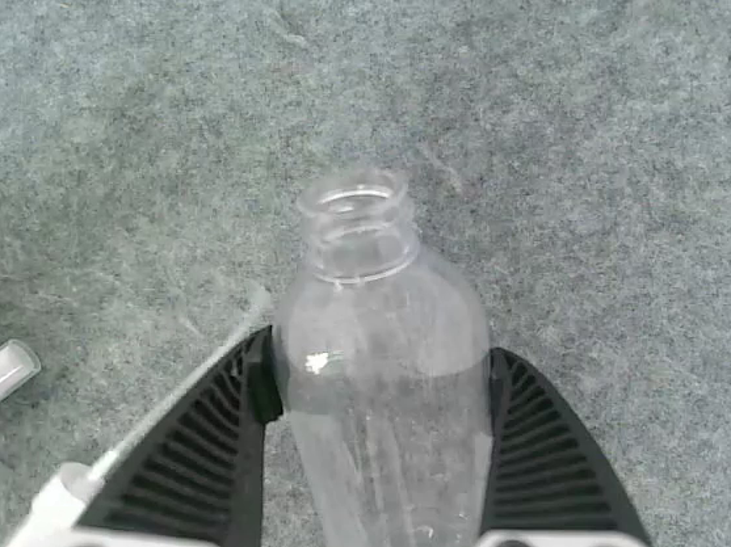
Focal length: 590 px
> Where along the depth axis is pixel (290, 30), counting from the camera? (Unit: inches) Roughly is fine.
I'd say 11 inches.
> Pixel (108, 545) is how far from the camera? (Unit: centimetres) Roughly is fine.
The depth is 8 centimetres.
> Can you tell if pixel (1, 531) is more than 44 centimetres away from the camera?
No
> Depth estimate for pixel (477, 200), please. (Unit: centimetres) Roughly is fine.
26 centimetres.
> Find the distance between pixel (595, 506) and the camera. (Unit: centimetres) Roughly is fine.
Close to 8 centimetres.
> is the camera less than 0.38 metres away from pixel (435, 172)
Yes
